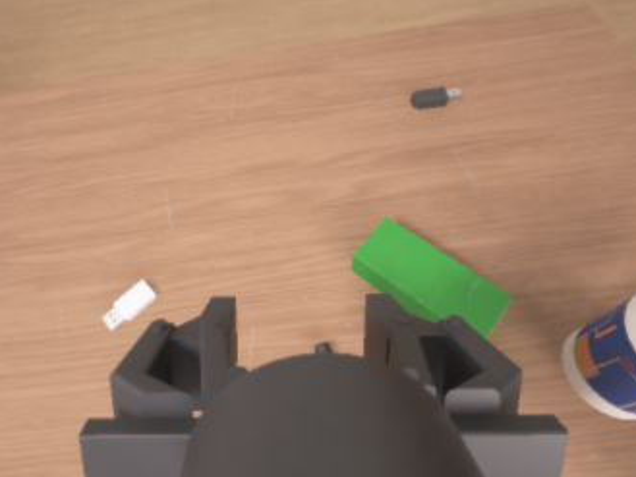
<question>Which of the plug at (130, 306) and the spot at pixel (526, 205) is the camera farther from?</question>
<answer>The spot at pixel (526, 205).</answer>
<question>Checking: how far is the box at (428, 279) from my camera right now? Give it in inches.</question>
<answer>11.4 inches.</answer>
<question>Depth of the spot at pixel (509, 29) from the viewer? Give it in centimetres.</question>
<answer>44.6 centimetres.</answer>
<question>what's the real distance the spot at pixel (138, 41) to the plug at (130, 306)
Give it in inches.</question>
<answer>65.6 inches.</answer>
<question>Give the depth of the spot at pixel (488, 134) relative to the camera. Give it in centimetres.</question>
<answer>38.1 centimetres.</answer>
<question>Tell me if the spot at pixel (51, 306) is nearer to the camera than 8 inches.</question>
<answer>No.</answer>
